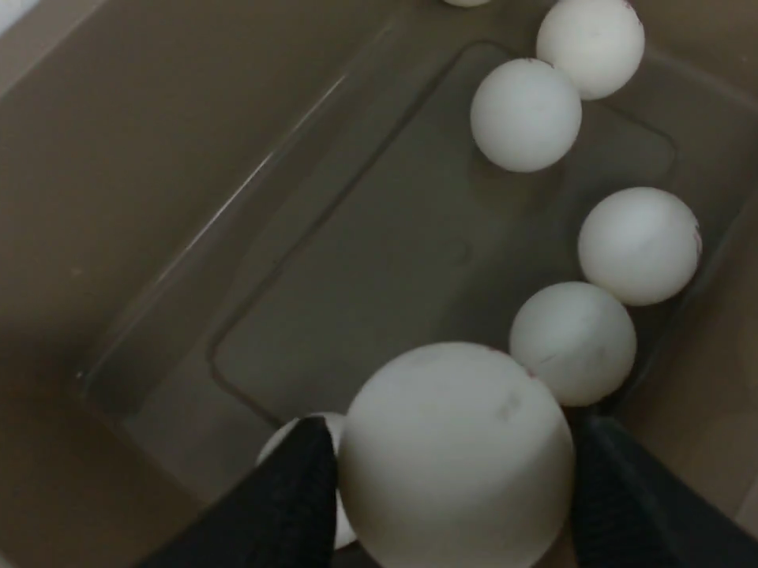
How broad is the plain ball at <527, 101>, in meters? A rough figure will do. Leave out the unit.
0.04
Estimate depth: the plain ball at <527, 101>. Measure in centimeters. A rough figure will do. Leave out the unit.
27
